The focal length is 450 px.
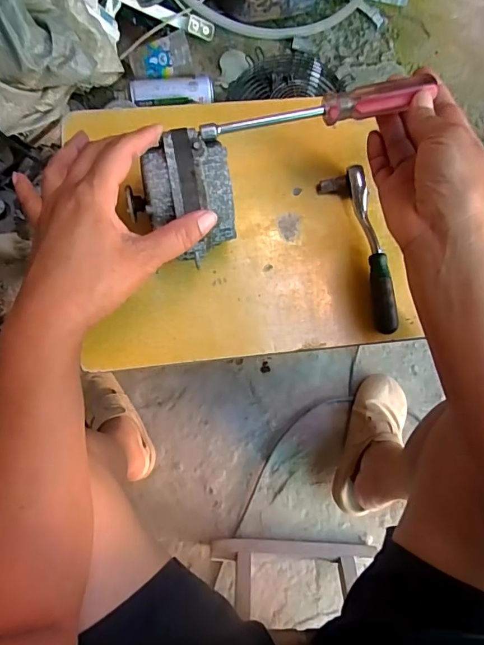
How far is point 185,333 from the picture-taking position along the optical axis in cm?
39.1

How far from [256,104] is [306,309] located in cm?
19.7

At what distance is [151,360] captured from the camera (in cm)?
38.8

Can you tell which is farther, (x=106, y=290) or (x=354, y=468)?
(x=354, y=468)

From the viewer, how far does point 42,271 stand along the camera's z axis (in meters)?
0.273

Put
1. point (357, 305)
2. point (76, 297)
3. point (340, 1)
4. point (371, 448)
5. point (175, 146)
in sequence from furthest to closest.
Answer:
point (340, 1)
point (371, 448)
point (357, 305)
point (175, 146)
point (76, 297)

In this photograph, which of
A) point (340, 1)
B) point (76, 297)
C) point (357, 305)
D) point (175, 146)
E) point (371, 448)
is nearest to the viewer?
point (76, 297)

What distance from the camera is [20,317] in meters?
0.269

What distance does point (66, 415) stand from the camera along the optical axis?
0.283 metres

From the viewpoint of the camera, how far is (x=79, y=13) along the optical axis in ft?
2.170

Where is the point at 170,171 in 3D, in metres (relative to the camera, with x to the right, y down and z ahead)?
(-0.051, -0.108, 0.320)

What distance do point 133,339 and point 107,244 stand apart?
0.125 metres

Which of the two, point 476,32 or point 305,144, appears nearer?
point 305,144

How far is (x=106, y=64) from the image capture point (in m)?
0.734

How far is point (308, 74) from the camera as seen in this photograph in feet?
2.882

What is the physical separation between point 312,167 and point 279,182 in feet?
0.117

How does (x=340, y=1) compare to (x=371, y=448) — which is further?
(x=340, y=1)

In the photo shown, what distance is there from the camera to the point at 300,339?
39.8 cm

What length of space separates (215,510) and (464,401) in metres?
0.595

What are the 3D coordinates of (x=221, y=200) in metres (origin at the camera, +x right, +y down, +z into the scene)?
(-0.015, -0.090, 0.329)

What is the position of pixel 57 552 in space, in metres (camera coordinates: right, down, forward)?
(-0.113, 0.142, 0.275)

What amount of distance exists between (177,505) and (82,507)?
526 millimetres

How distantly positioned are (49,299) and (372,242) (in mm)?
271
